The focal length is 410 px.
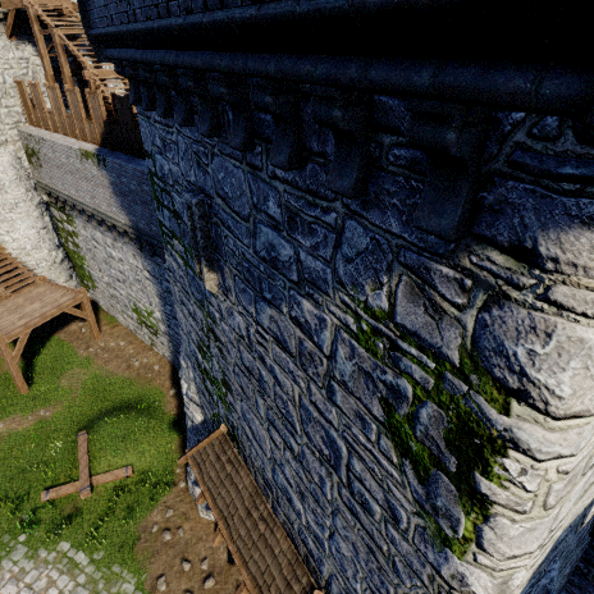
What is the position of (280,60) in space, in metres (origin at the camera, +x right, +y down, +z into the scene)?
(-0.12, -1.84, 3.04)

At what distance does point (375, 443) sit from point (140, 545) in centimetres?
1298

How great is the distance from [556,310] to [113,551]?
15971mm

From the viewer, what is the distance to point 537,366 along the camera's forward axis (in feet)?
8.30

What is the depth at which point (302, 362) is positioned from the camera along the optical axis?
5.47 metres

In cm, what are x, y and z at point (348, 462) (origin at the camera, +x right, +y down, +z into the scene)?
(66, 201, 522)

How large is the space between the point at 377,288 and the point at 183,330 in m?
9.03

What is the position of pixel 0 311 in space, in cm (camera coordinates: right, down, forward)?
(-1351, 54, 1977)

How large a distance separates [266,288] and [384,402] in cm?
238

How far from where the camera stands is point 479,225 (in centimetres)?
249

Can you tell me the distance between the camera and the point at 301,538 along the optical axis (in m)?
7.97

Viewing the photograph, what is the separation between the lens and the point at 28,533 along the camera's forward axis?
582 inches

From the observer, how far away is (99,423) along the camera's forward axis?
17.9m

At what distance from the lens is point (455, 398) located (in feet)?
10.5

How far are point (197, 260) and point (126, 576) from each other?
1122cm

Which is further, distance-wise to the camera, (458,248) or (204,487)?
(204,487)

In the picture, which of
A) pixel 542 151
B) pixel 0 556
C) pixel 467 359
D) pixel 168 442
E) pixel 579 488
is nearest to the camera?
pixel 542 151

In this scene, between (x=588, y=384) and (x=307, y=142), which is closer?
(x=588, y=384)

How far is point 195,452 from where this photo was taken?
11.3m

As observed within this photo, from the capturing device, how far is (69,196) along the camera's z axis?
19346 mm

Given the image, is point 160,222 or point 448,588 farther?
point 160,222

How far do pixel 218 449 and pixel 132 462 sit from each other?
25.3 ft

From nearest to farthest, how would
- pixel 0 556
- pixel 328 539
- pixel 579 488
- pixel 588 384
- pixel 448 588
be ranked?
pixel 588 384
pixel 579 488
pixel 448 588
pixel 328 539
pixel 0 556
